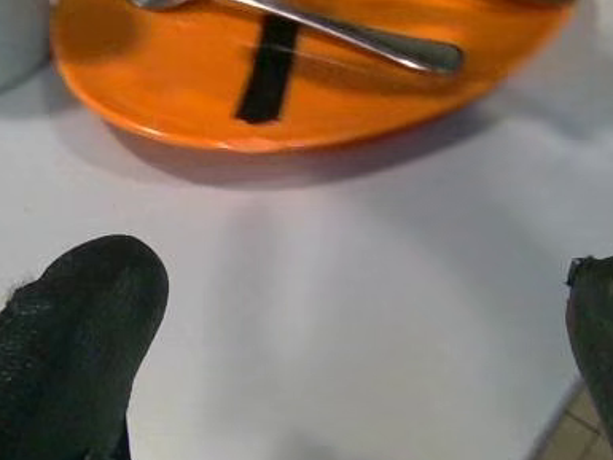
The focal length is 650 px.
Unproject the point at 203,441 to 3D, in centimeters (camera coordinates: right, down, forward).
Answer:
(-2.6, 5.3, 16.3)

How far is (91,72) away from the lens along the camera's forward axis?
242 millimetres

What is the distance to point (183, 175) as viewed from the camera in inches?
8.62

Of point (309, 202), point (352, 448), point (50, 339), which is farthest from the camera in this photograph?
point (309, 202)

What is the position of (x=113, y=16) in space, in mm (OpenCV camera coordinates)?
(-80, -88, 265)

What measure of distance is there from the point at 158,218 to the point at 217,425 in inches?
2.88

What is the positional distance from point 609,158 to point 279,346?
12.7 cm

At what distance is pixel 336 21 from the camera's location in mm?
256

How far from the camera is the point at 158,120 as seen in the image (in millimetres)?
224

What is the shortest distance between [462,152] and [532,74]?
5.0 cm

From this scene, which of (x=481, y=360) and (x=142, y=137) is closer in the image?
(x=481, y=360)

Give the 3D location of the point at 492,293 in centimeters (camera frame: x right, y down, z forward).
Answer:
(5.3, 1.8, 18.6)

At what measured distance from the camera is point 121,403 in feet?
0.28

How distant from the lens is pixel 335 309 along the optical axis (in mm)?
186

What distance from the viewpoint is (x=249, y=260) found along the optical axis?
0.20 metres

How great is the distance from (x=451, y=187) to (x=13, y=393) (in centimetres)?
16.9

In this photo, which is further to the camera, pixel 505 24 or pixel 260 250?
pixel 505 24

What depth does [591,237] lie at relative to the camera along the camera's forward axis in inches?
7.70

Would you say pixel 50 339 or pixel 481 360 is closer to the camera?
pixel 50 339

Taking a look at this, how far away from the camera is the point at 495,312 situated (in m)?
0.18

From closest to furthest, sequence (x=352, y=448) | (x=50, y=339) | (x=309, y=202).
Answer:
(x=50, y=339) → (x=352, y=448) → (x=309, y=202)

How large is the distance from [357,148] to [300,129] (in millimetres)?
21

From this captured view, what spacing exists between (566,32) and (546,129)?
0.06 meters
